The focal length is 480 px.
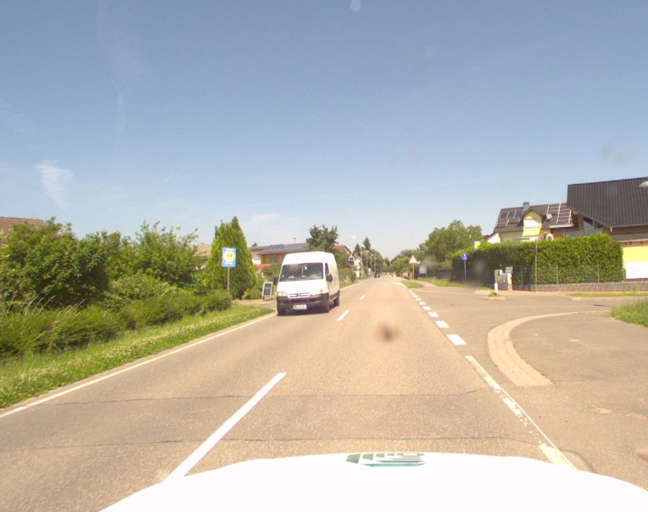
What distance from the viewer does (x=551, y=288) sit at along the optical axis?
1148 inches

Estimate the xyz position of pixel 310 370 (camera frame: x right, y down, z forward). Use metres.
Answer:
(-0.17, 1.76, 7.48)

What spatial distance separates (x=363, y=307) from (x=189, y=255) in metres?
7.36

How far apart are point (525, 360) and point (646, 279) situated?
26.4 meters

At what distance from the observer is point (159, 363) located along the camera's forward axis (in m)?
9.13

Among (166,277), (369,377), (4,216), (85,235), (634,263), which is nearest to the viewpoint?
(369,377)

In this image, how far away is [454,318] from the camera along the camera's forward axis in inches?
575

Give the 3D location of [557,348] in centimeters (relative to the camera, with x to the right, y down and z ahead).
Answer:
(432, 167, 838)

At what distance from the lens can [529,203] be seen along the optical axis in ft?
238

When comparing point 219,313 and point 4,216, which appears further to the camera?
point 4,216

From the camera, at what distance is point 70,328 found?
1125 centimetres

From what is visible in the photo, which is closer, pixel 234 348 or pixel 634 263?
pixel 234 348

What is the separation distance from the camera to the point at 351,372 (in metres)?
7.20

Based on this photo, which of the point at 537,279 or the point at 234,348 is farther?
the point at 537,279

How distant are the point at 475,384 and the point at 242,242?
2964 centimetres

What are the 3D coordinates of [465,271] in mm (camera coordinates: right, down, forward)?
(13591, 1474, 44241)

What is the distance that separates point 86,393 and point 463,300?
1925 cm

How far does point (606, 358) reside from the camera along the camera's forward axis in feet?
23.3

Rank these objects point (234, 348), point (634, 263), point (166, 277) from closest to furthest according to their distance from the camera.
point (234, 348) → point (166, 277) → point (634, 263)

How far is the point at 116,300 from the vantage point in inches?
616

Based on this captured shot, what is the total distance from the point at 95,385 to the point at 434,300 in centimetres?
1859

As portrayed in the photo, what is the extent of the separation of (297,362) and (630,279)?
2794 cm

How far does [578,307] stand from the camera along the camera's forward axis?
1797 centimetres
